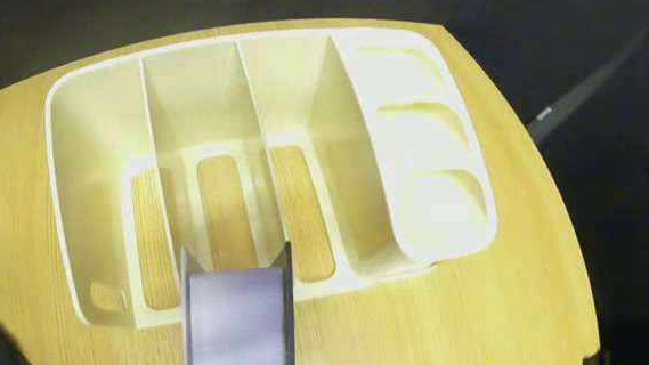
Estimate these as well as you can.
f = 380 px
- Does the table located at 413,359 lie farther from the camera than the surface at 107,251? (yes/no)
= Yes.
